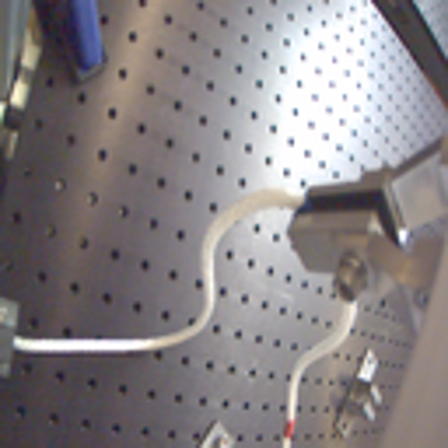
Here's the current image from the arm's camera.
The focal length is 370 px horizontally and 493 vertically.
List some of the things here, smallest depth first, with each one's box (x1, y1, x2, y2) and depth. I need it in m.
- blue plastic part: [66, 0, 105, 70], 0.189 m
- gray metal block: [0, 298, 18, 378], 0.211 m
- metal clip: [336, 350, 382, 438], 0.409 m

